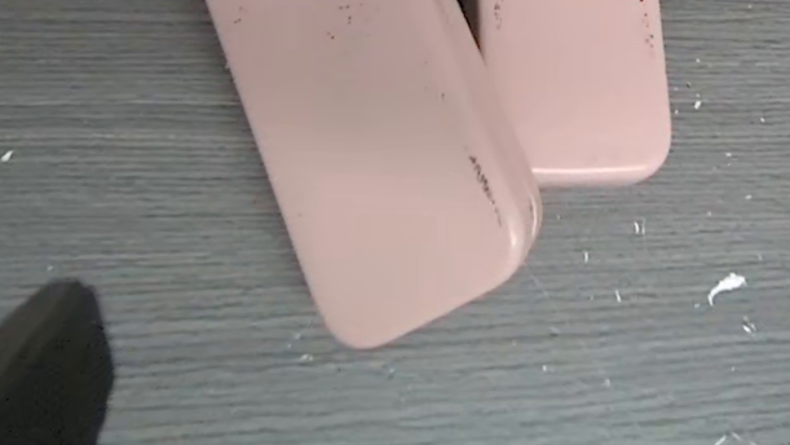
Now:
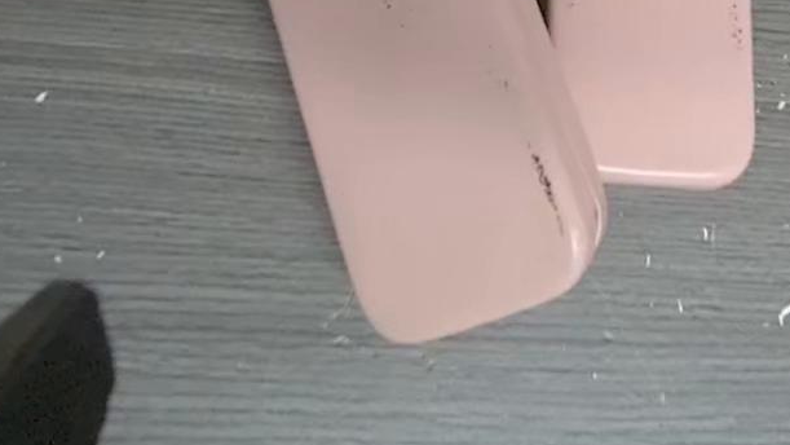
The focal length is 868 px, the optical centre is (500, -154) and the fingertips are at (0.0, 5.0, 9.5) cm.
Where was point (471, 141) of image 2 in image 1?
[414, 152]
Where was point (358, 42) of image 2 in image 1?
[307, 72]
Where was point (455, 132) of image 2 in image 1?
[399, 145]
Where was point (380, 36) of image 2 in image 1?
[327, 64]
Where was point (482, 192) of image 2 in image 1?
[427, 197]
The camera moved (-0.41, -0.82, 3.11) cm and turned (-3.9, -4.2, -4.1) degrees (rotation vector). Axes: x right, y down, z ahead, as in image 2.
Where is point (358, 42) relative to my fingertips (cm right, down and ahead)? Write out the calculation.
Same point in image 1: (307, 72)
Lens distortion: small, but non-square pixels can throw off triangulation
Estimated depth ≈ 23.8 cm
Right of the camera ≈ -3.9 cm
Down from the camera ≈ 5.0 cm
From the fingertips = (right, down, depth) - fingertips = (-3.9, 5.0, 23.8) - (0.0, 5.0, 9.5) = (-3.9, 0.0, 14.3) cm
Between the fingers? no
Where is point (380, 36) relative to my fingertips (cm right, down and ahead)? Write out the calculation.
Same point in image 1: (327, 64)
Lens distortion: small, but non-square pixels can throw off triangulation
Estimated depth ≈ 23.6 cm
Right of the camera ≈ -3.3 cm
Down from the camera ≈ 4.9 cm
From the fingertips = (right, down, depth) - fingertips = (-3.3, 4.9, 23.6) - (0.0, 5.0, 9.5) = (-3.3, -0.1, 14.1) cm
Between the fingers? no
